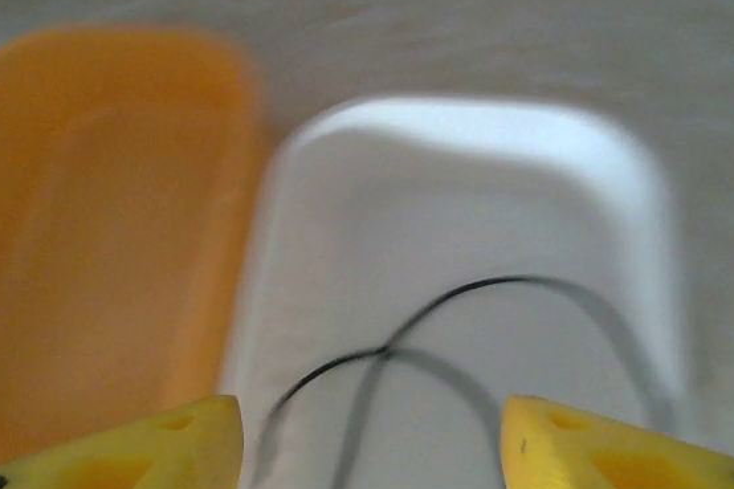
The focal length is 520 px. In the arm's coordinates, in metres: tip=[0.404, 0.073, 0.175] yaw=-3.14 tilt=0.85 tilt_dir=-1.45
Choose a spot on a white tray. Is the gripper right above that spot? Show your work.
White tray: pixel (399, 200)
Going straight down, the gripper lands at: (416, 434)
Error right in the picture: about -0.006 m
Error up in the picture: about 0.119 m
Picture right, in the arm's axes = (cos(yaw), sin(yaw)) = (cos(-3.14), sin(-3.14)) = (-1.000, -0.002)
Picture up, in the arm's axes = (-sin(yaw), cos(yaw)) = (0.002, -1.000)
Move = error right * picture right + error up * picture up = -0.006 * (-1.000, -0.002) + 0.119 * (0.002, -1.000) = (0.006, -0.119) m
New position = tip + move = (0.404, 0.073) + (0.006, -0.119) = (0.410, -0.046) m
Length of the move = sqrt(0.006^2 + (-0.119)^2) = 0.119 m
Lined up (within 0.02 m)? 0.119 >= 0.02, so no
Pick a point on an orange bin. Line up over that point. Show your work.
Orange bin: pixel (107, 147)
Going straight down, the gripper lands at: (416, 434)
Error right in the picture: about -0.183 m
Error up in the picture: about 0.164 m
Picture right, in the arm's axes = (cos(yaw), sin(yaw)) = (cos(-3.14), sin(-3.14)) = (-1.000, -0.002)
Picture up, in the arm's axes = (-sin(yaw), cos(yaw)) = (0.002, -1.000)
Move = error right * picture right + error up * picture up = -0.183 * (-1.000, -0.002) + 0.164 * (0.002, -1.000) = (0.183, -0.164) m
New position = tip + move = (0.404, 0.073) + (0.183, -0.164) = (0.587, -0.091) m
Length of the move = sqrt(0.183^2 + (-0.164)^2) = 0.246 m
Lined up before the move (within 0.02 m)? 0.246 >= 0.02, so no
